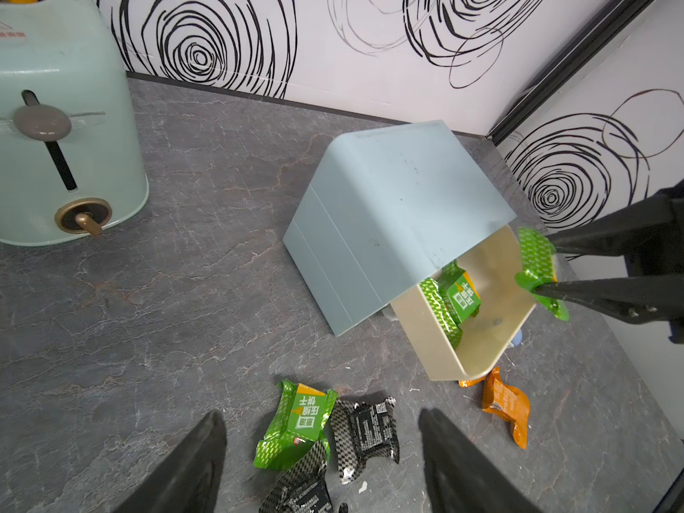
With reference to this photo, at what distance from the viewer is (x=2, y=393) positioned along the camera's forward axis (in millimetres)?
194

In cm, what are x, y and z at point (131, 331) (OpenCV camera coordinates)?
(-19.3, 6.5, 24.8)

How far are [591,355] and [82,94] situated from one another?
768mm

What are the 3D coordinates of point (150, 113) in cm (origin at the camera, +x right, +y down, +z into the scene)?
(-25.2, -17.6, 36.0)

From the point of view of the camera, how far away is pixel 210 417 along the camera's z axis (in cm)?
8.5

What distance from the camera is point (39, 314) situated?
22.3 centimetres

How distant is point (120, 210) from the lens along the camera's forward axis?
0.841ft

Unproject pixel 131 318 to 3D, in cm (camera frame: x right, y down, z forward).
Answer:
(-19.6, 5.4, 25.2)

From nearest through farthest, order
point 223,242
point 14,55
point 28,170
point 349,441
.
point 14,55 < point 28,170 < point 349,441 < point 223,242

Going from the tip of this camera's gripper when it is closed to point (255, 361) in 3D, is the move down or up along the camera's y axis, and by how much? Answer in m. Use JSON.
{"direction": "down", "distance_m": 0.049}

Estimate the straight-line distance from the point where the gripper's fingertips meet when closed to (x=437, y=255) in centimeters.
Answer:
16.0

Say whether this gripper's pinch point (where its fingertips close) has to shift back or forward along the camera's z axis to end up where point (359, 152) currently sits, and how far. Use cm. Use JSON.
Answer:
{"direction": "forward", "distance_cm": 14.3}

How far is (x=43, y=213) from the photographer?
8.17 inches

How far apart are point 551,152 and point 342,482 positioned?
830 millimetres

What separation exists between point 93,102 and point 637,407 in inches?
33.31

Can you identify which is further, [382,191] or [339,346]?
[339,346]

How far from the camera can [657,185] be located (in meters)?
0.606

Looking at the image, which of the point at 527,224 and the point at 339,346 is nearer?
the point at 339,346

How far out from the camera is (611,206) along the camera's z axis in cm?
66.2

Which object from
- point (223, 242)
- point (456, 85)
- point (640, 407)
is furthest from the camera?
point (456, 85)

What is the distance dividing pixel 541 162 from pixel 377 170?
0.729 meters

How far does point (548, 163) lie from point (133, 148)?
0.875 metres

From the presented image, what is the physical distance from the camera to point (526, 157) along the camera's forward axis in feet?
2.617

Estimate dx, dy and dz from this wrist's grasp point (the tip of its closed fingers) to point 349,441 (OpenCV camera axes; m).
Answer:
(0.013, 0.118, 0.186)

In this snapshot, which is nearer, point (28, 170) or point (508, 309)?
point (28, 170)

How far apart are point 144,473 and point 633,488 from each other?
642 millimetres

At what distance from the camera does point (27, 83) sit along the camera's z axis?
15.0cm
